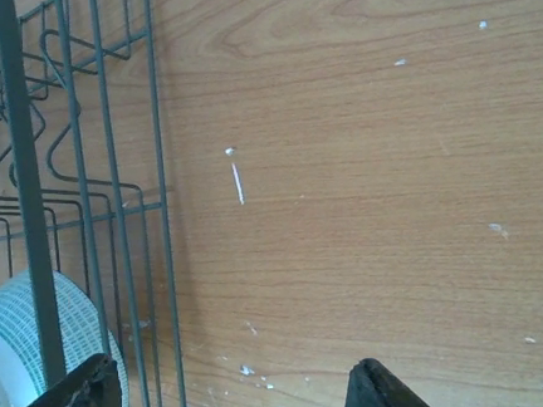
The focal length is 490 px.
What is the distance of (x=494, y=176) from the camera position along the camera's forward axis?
212mm

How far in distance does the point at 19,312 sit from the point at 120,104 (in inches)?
5.87

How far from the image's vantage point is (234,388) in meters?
0.28

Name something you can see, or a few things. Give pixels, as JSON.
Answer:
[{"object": "bowl", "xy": [34, 342]}]

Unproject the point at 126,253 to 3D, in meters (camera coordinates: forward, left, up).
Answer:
(0.285, 0.086, -0.029)

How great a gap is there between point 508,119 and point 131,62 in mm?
225

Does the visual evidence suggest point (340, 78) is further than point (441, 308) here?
Yes

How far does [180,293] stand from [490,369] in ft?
0.56

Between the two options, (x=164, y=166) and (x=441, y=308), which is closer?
(x=441, y=308)

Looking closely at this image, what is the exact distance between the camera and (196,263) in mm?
293

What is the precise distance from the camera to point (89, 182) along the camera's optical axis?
33.7 centimetres

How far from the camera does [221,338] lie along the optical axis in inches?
11.23

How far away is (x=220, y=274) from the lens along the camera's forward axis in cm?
28.5

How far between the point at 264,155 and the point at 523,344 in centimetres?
14.8

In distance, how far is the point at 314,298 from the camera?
255mm

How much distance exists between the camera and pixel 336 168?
0.25 metres

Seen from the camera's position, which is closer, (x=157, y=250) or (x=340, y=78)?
(x=340, y=78)

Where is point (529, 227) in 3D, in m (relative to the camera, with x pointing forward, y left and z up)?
(0.206, -0.104, -0.010)
